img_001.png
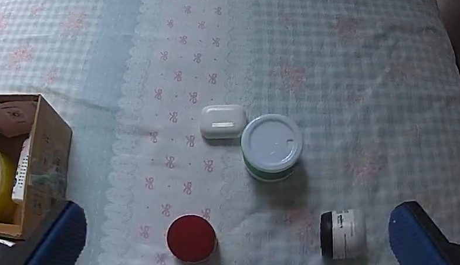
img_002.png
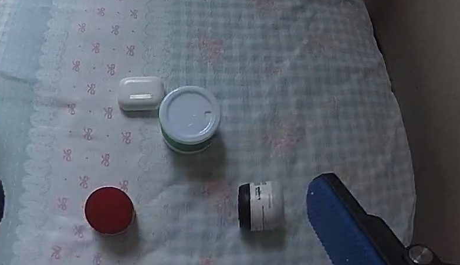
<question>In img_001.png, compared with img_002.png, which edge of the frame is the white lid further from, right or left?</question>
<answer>left</answer>
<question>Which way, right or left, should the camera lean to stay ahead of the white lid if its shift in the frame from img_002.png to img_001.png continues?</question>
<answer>right</answer>
